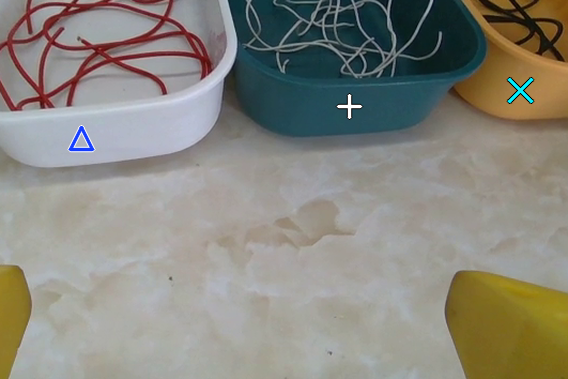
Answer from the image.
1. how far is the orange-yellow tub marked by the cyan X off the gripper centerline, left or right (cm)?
18.3 cm to the right.
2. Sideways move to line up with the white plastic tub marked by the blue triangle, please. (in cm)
8.2 cm to the left.
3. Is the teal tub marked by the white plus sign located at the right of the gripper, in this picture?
Yes.
